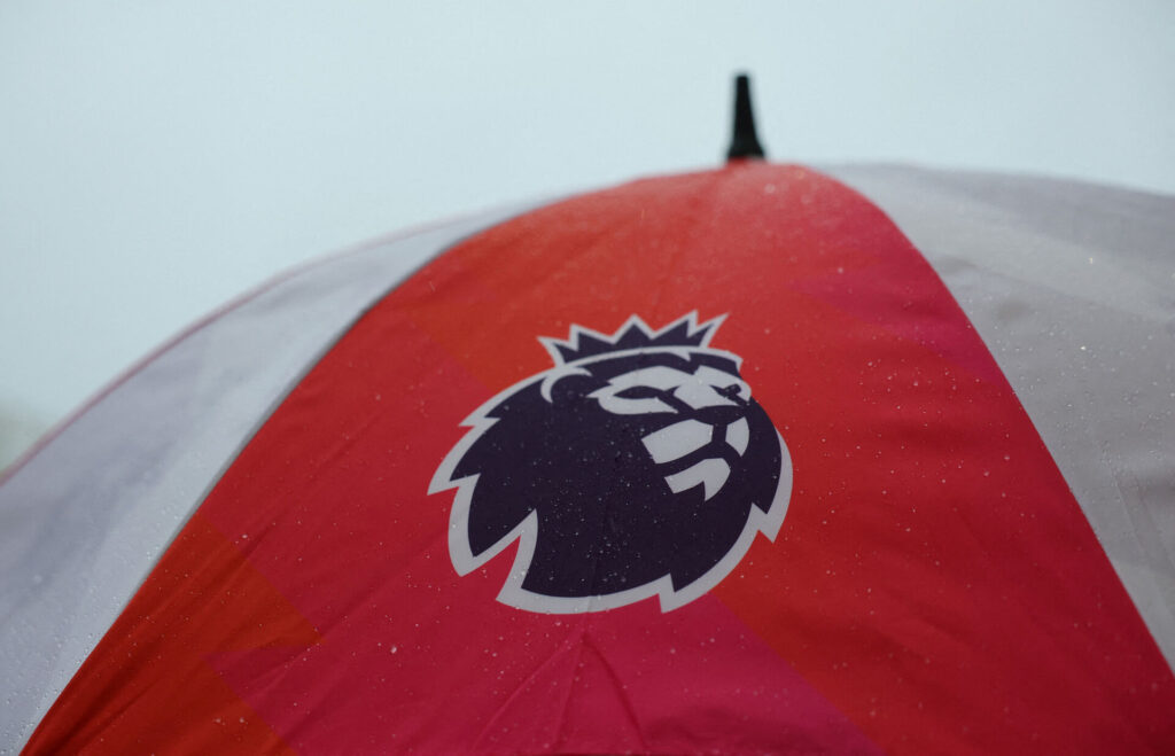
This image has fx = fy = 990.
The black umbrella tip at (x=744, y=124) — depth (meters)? Around 0.648 meters.
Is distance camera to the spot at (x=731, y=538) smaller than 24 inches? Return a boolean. true
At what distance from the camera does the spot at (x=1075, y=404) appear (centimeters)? I'd estimate 34.7 centimeters.
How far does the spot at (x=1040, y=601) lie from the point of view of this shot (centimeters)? I'd estimate 30.6 centimeters.
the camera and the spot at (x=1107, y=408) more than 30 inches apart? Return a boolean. false
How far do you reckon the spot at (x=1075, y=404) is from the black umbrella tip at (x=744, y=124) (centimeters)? Approximately 35.5 centimeters.
